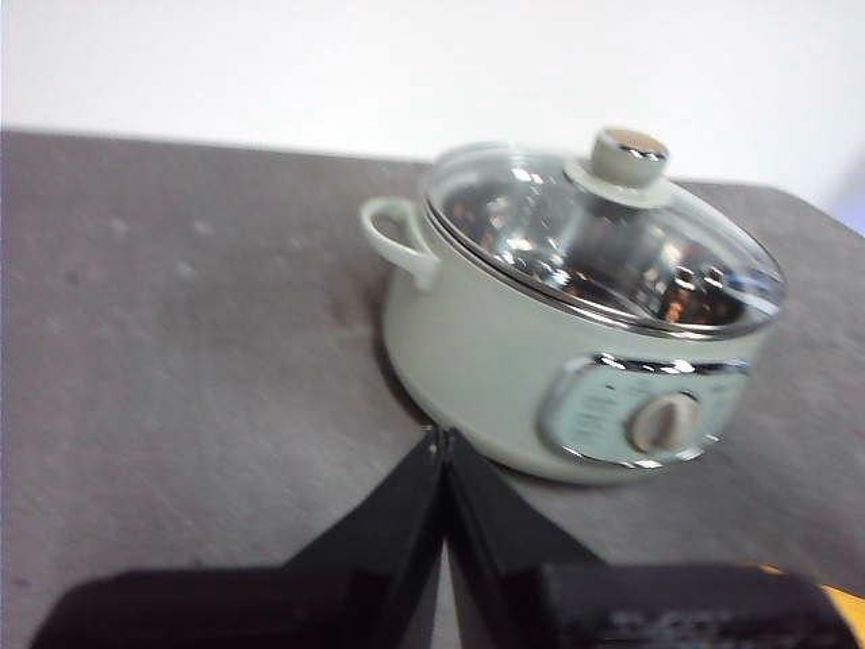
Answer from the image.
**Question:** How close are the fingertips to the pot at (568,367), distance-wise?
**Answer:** 20.2cm

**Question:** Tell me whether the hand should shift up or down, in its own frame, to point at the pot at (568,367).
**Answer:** down

